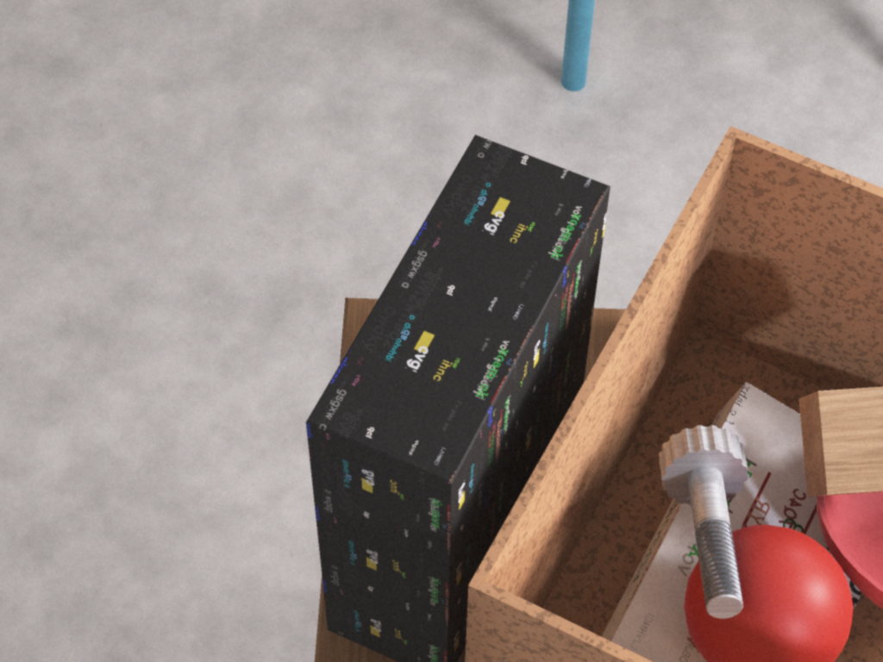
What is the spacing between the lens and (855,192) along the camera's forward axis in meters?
0.882

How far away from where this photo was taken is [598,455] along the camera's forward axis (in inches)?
35.94

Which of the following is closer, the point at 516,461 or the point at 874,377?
the point at 516,461

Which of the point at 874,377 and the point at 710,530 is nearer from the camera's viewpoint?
the point at 710,530

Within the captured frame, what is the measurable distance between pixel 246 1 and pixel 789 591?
1.539 m

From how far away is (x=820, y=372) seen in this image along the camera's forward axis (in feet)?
3.306

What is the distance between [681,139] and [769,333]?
1.160 m

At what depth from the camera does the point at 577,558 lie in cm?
96.4

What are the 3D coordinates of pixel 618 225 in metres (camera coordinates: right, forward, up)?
(0.188, 2.077, 0.112)

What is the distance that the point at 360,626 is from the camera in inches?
36.32

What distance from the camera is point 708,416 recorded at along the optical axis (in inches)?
39.66

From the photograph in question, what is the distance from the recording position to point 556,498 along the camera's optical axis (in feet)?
2.797

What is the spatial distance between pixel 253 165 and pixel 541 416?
4.149ft

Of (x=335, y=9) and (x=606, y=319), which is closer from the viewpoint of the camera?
(x=606, y=319)

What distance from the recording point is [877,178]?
2.112 m

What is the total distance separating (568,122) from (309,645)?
0.669 m

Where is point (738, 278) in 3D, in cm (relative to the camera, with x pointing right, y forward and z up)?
(14.8, 97.8, 2.6)

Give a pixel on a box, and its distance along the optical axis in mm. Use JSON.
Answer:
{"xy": [453, 397], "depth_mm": 777}
